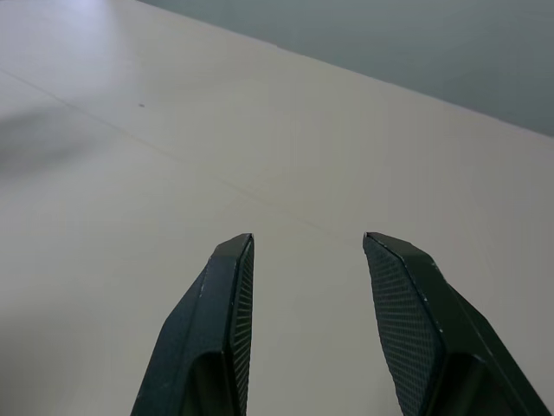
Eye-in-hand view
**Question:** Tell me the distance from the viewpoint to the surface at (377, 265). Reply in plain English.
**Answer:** The z-distance from the camera to the surface at (377, 265) is 9 cm.

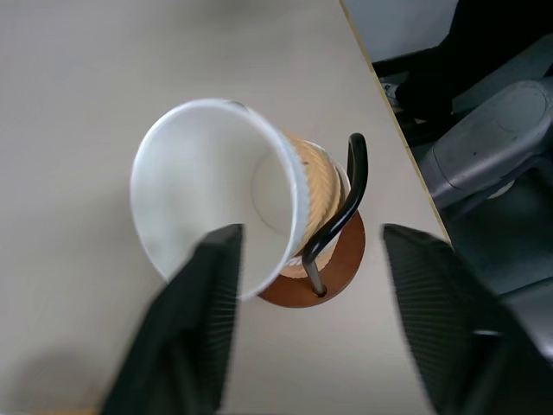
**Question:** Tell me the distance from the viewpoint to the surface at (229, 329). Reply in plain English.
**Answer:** The z-distance from the camera to the surface at (229, 329) is 8 cm.

